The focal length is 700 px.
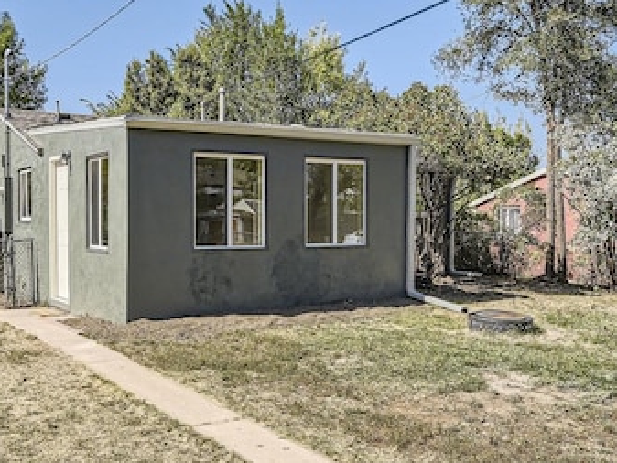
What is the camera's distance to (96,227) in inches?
387

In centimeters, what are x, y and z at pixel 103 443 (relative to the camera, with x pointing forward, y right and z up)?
(457, -137, -143)

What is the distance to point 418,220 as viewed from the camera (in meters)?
16.0

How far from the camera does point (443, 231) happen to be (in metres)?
16.3

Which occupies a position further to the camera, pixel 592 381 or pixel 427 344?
pixel 427 344

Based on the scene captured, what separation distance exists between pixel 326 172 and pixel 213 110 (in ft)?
83.4

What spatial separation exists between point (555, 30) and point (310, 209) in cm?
765

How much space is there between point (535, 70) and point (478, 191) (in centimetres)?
292

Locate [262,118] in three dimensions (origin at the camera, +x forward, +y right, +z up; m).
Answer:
(28.90, -1.92, 4.65)

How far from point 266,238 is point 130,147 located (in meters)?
2.52

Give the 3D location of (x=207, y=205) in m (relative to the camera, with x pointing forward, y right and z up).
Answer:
(9.82, -1.43, 0.36)

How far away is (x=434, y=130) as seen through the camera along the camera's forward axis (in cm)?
1502

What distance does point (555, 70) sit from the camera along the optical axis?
15818 millimetres

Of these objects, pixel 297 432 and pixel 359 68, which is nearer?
pixel 297 432

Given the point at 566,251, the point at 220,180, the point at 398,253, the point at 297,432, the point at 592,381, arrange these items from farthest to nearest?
the point at 566,251
the point at 398,253
the point at 220,180
the point at 592,381
the point at 297,432

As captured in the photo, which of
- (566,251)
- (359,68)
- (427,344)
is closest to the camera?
(427,344)

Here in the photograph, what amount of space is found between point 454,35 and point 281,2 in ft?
47.9

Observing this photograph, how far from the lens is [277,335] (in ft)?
28.6

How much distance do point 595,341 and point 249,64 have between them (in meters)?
23.9

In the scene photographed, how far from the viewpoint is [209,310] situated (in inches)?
388

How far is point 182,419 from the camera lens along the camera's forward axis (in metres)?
5.21

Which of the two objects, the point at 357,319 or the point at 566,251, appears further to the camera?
the point at 566,251

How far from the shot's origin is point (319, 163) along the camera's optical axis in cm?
1105
